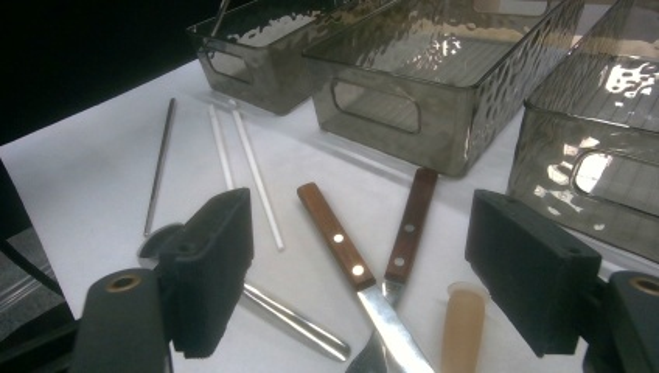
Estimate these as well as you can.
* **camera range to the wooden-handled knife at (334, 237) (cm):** 22
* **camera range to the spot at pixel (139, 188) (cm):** 32
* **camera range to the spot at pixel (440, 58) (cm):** 40
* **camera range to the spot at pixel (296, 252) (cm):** 23
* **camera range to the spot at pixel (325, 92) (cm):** 29
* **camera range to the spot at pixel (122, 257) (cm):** 25
